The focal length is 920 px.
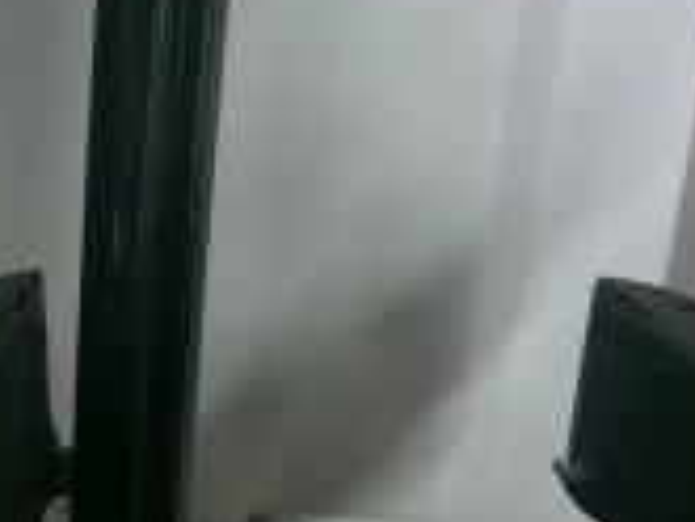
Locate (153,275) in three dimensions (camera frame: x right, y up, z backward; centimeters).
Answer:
(-1.6, -0.1, -7.6)

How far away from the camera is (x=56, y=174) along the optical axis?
0.395 feet

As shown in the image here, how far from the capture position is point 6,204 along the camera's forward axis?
0.114 meters

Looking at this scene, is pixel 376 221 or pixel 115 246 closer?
pixel 115 246

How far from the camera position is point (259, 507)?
13.5 centimetres

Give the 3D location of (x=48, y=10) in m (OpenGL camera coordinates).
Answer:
(-0.039, 0.033, -0.118)

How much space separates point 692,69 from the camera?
0.134 meters

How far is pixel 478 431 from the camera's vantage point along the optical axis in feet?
0.451

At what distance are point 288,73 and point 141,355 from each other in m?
0.056

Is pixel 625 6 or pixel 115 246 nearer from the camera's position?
pixel 115 246

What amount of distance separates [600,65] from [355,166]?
1.41 inches

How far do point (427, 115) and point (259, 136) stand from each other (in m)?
0.023

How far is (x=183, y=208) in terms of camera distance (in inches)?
2.94

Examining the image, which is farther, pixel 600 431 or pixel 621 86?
pixel 621 86

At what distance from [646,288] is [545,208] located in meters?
0.035

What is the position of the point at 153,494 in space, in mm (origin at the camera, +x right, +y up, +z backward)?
(-19, -22, -85)

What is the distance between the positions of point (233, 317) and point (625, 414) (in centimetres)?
5.6

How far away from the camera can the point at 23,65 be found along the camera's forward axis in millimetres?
118

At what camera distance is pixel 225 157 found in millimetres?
125

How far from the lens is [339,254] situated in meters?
0.130

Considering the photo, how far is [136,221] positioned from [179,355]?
0.013m

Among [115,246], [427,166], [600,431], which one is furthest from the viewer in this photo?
[427,166]

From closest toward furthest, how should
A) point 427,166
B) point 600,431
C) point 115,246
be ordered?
point 115,246 → point 600,431 → point 427,166
